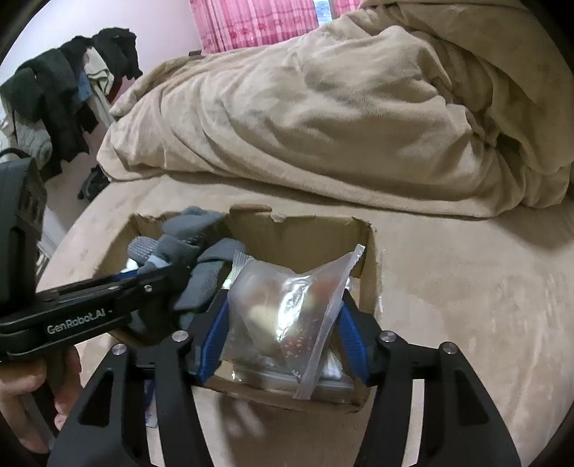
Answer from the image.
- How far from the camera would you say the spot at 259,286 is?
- 11.2 cm
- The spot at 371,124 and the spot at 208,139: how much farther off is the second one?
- 11.0 cm
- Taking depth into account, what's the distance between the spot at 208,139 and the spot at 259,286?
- 26.9 cm
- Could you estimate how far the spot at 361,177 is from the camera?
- 23.5 cm
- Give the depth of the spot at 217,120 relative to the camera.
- 27.4 cm
